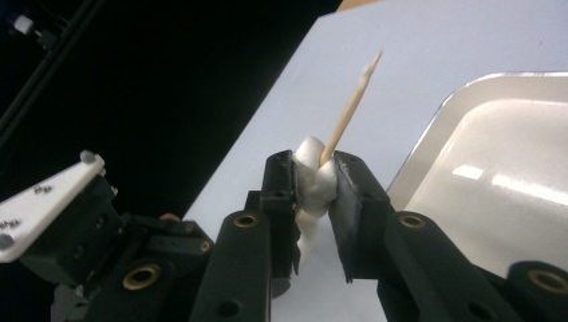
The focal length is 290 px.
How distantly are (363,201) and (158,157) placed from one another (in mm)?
1015

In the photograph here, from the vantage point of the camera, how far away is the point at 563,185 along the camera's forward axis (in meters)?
0.150

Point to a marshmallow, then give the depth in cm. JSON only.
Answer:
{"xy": [312, 180], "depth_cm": 9.9}

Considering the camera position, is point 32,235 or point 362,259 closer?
point 362,259

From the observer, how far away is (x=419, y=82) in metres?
0.259

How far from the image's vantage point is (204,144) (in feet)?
3.417

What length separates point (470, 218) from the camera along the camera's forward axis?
0.567 ft

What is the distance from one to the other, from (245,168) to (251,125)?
9.4 centimetres

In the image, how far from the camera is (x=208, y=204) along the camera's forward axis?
1.472 feet

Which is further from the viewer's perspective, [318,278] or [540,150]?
[318,278]

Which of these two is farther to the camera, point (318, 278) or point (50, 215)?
point (318, 278)

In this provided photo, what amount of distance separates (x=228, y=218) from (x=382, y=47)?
0.317 m

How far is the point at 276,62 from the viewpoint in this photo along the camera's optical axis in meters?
1.092

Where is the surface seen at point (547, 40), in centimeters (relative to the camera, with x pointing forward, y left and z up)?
(19.5, -17.8, 8.1)

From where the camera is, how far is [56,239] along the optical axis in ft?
0.482

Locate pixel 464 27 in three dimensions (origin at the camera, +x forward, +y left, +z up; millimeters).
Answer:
(254, -159, 117)

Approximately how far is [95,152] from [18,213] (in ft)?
2.902

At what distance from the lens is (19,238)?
0.437 ft
